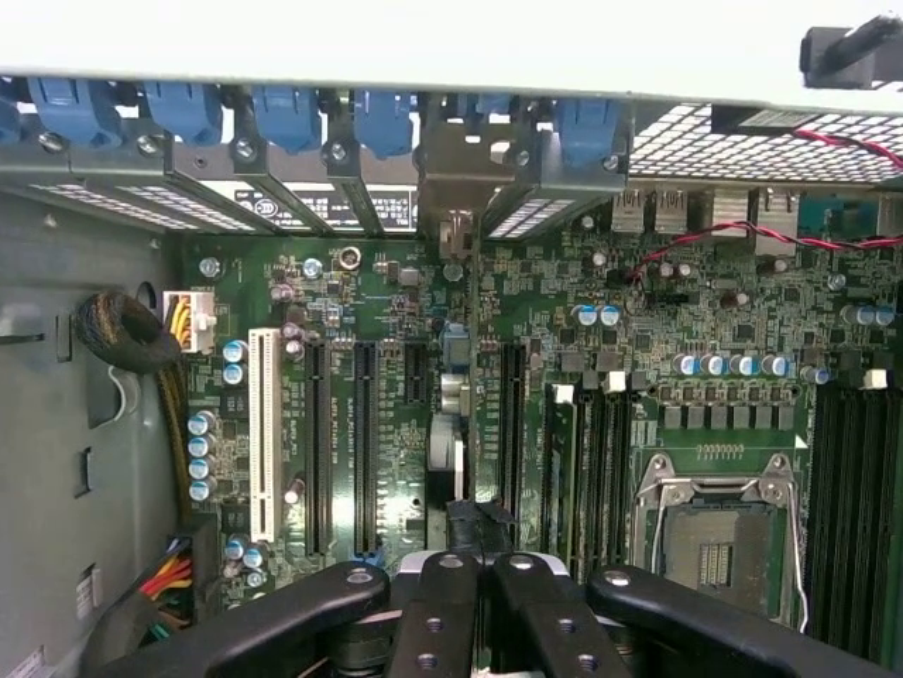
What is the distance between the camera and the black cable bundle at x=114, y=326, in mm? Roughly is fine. 166
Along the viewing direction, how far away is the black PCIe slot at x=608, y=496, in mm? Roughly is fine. 243
